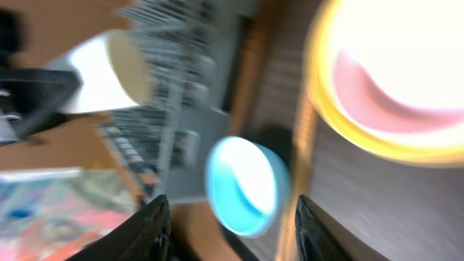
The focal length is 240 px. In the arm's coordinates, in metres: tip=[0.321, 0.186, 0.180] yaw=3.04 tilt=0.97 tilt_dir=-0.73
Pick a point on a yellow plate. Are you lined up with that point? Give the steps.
Yellow plate: at (446, 156)
Spot straight below the gripper: (383, 177)
Gap right in the image: about 0.046 m
Gap up in the image: about 0.022 m
Image right, in the arm's axes = (cos(yaw), sin(yaw)) = (cos(3.04), sin(3.04)) = (-0.995, 0.101)
Image up, in the arm's axes = (-sin(yaw), cos(yaw)) = (-0.101, -0.995)
Move = gap right * image right + gap up * image up = 0.046 * (-0.995, 0.101) + 0.022 * (-0.101, -0.995) = (-0.048, -0.017) m
New position = tip + move = (0.321, 0.186) + (-0.048, -0.017) = (0.273, 0.169) m
Length of the move = sqrt((-0.048)^2 + (-0.017)^2) = 0.051 m
Lined up (within 0.02 m)? 0.051 >= 0.02, so no
